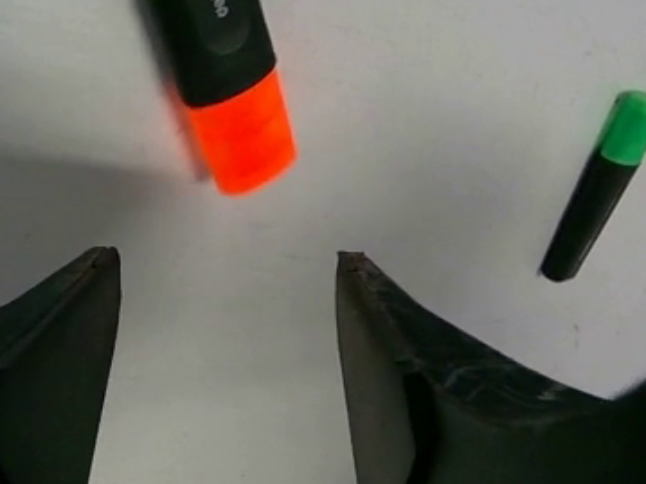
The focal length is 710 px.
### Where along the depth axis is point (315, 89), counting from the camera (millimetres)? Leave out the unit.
213

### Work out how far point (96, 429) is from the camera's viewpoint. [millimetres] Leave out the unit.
128

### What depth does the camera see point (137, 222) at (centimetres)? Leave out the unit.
19.5

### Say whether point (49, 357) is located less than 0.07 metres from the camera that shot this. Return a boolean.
False

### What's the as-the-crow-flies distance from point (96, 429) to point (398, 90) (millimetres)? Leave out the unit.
155

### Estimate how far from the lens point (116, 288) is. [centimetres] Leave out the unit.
14.5

